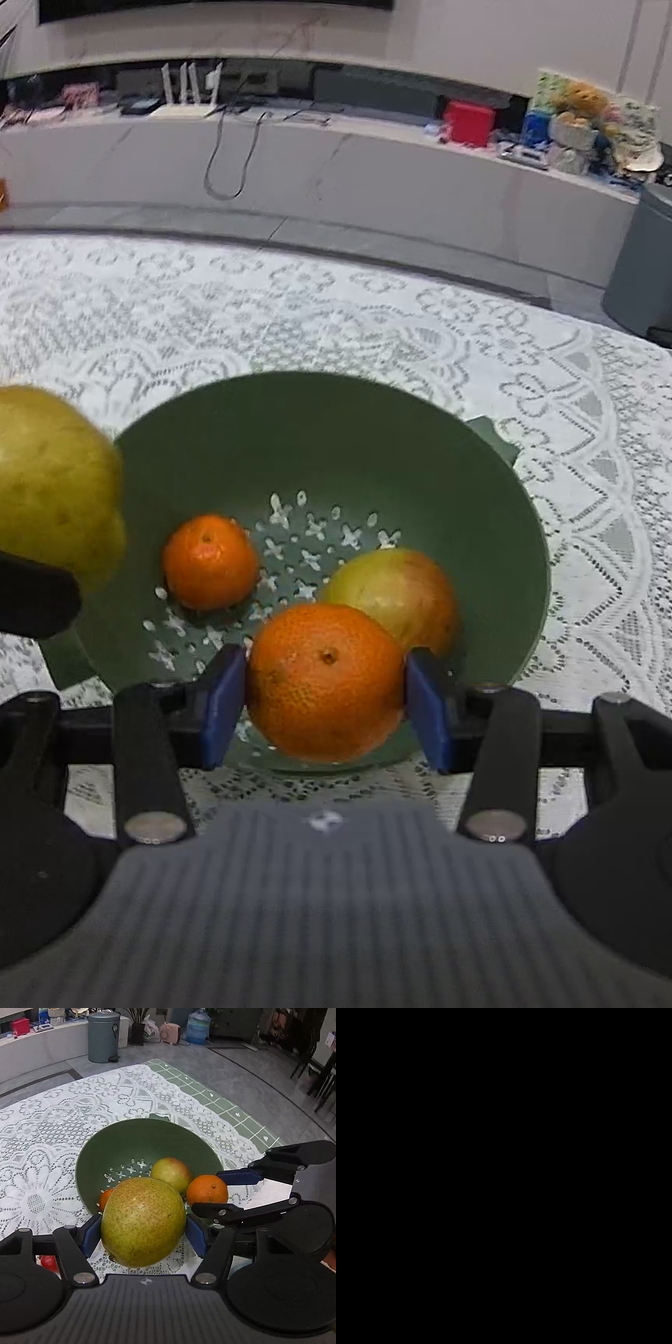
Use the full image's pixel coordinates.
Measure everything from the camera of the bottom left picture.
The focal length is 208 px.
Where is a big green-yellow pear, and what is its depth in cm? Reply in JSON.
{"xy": [143, 1221], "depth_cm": 11.8}
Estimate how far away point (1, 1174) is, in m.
0.32
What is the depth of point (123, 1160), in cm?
35.1
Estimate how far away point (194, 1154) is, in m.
0.32
